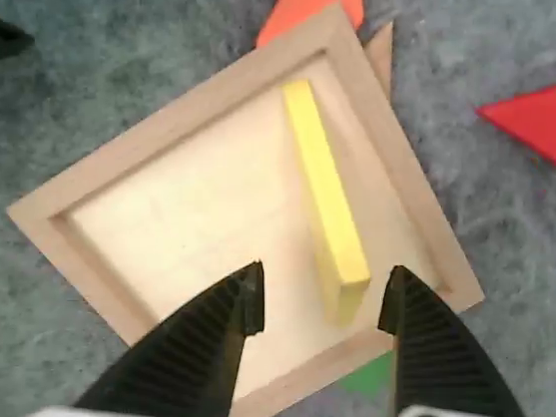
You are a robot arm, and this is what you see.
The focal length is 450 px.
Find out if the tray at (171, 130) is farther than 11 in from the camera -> no
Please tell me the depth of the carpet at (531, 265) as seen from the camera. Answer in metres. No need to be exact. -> Around 0.19 m.
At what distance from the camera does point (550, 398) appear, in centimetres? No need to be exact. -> About 22 cm.
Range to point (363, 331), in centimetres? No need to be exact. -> I'd estimate 19 cm.
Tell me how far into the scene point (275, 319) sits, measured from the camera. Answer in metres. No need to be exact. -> About 0.18 m from the camera.
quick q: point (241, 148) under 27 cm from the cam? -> yes
